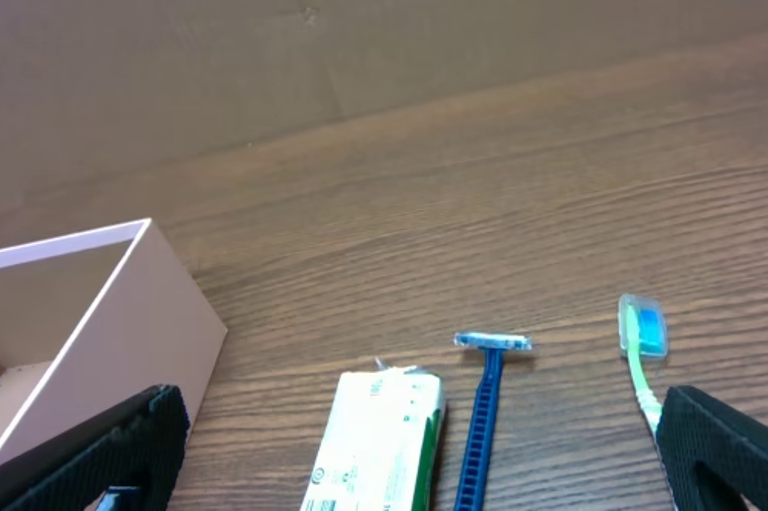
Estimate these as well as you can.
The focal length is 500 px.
Measured along the approach axis, the fingertips are short of the blue razor by 0.161 meters.
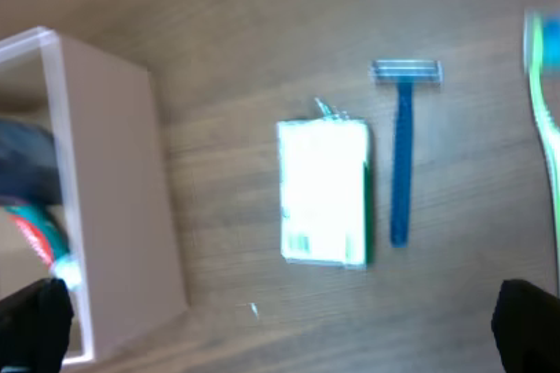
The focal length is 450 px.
Measured along the approach axis, the fingertips are short of the toothbrush at pixel (544, 26) by 0.203 meters.
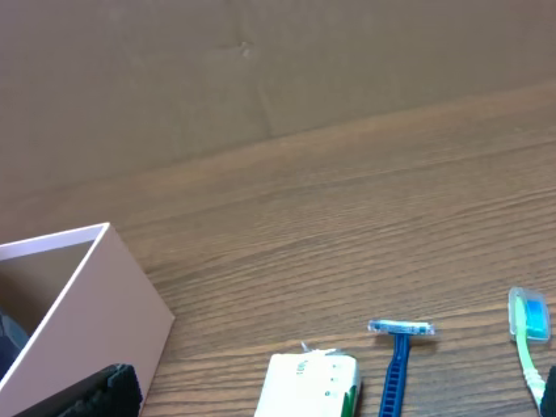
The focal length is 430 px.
Measured along the approach axis, the fingertips are short of the blue razor by 0.161 meters.
